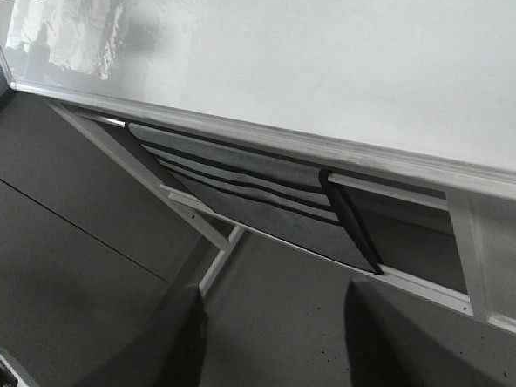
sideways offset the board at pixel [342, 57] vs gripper 5.0 cm to the right
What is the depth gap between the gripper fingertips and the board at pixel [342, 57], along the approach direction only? 22.4 cm
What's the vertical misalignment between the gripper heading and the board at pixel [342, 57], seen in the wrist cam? 5.6 cm up
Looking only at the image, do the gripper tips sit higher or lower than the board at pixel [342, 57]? lower
